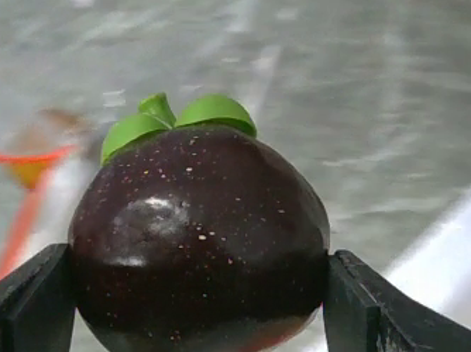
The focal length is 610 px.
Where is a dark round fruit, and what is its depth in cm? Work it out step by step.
Position in the image: (196, 259)
Edges: (80, 293), (320, 200)
Size in pixels = √((320 − 80)² + (293 − 200)²) = 257 px
Real size ≈ 5.8 cm
Distance = focal length × real size ÷ size in pixels = 610 × 5.8 ÷ 257 = 13.8 cm
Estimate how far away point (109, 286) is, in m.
0.13
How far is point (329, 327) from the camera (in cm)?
14.4
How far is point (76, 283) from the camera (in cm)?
13.8
